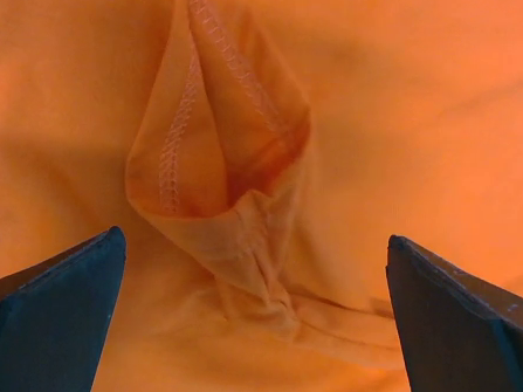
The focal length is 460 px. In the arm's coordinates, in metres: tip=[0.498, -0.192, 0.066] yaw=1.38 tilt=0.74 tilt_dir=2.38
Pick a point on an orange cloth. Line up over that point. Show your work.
Orange cloth: at (267, 89)
Spot straight below the gripper: (208, 202)
Error right in the picture ≈ 0.025 m
Error up in the picture ≈ 0.046 m
Picture right, in the arm's axes = (cos(yaw), sin(yaw)) = (cos(1.38), sin(1.38)) = (0.190, 0.982)
Picture up, in the arm's axes = (-sin(yaw), cos(yaw)) = (-0.982, 0.190)
Move = error right · picture right + error up · picture up = 0.025 · (0.190, 0.982) + 0.046 · (-0.982, 0.190) = (-0.040, 0.033) m
Target = tip + move = (0.498, -0.192) + (-0.040, 0.033) = (0.458, -0.159) m
Length of the move = √((-0.040)² + 0.033²) = 0.052 m
Lined up to begin with (within 0.02 m)? 0.052 ≥ 0.02, so no
